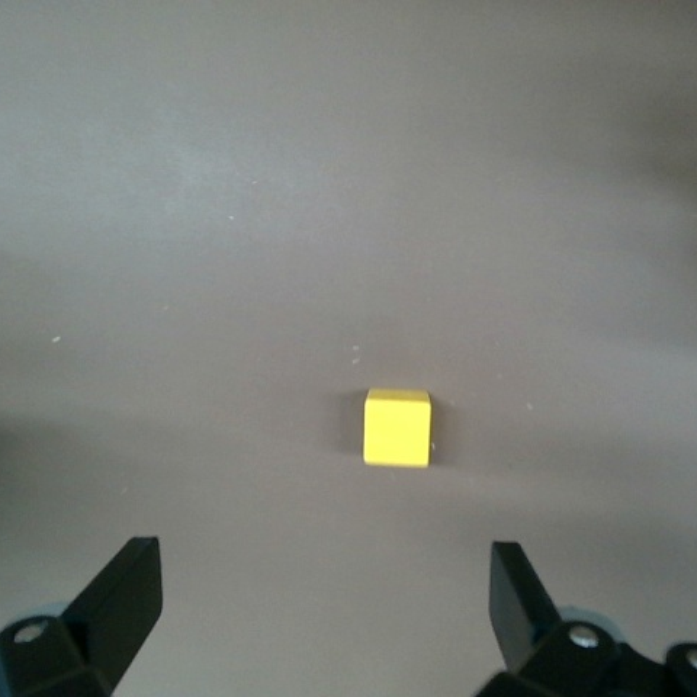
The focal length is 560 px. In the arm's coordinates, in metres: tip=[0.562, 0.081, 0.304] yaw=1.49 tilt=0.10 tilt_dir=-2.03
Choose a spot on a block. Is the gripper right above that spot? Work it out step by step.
Block: pixel (398, 414)
Going straight down, the gripper lands at: (384, 402)
Error right in the image ~ 0.011 m
Error up in the image ~ -0.008 m
Image right, in the arm's axes = (cos(yaw), sin(yaw)) = (cos(1.49), sin(1.49)) = (0.081, 0.997)
Image up, in the arm's axes = (-sin(yaw), cos(yaw)) = (-0.997, 0.081)
Move = error right * image right + error up * image up = 0.011 * (0.081, 0.997) + (-0.008) * (-0.997, 0.081) = (0.009, 0.010) m
Goal = tip + move = (0.562, 0.081) + (0.009, 0.010) = (0.571, 0.091) m
Distance to move = sqrt(0.009**2 + 0.010**2) = 0.013 m
Lined up (within 0.02 m)? 0.013 < 0.02, so yes
